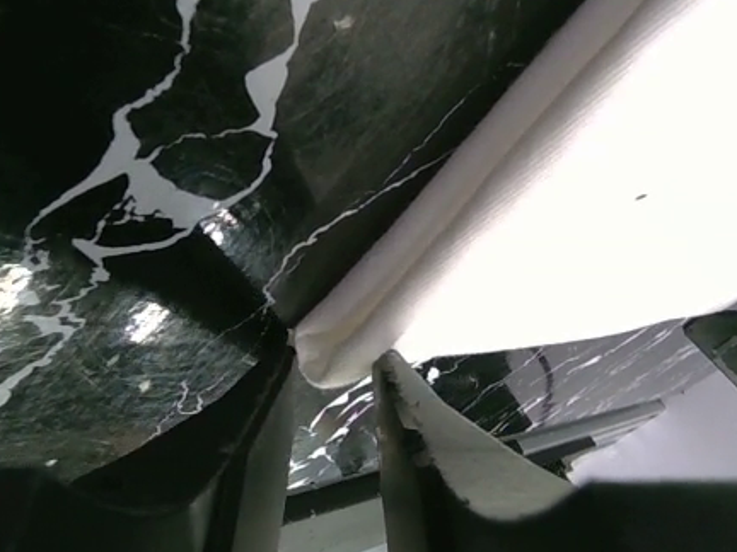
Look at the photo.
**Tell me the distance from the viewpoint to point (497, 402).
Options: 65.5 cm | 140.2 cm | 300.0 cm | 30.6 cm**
30.6 cm

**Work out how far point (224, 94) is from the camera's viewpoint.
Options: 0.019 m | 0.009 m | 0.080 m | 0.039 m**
0.080 m

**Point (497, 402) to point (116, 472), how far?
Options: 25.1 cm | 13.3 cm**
25.1 cm

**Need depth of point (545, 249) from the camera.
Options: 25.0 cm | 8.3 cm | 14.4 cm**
14.4 cm

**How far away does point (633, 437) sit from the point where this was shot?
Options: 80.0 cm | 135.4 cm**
80.0 cm

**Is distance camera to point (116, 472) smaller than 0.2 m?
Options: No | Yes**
Yes

